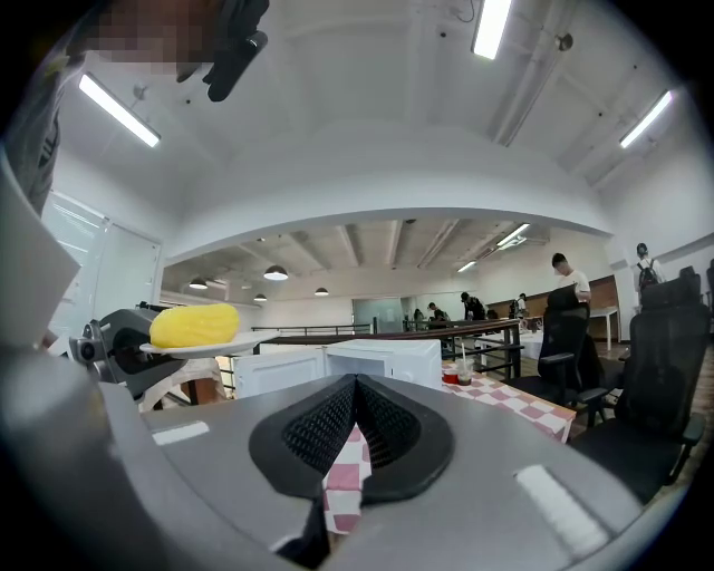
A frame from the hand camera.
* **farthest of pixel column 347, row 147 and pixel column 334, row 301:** pixel column 334, row 301
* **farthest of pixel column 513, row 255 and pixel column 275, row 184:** pixel column 513, row 255
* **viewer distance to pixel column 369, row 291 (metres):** 5.40
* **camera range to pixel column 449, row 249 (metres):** 4.98
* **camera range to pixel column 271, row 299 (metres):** 5.57
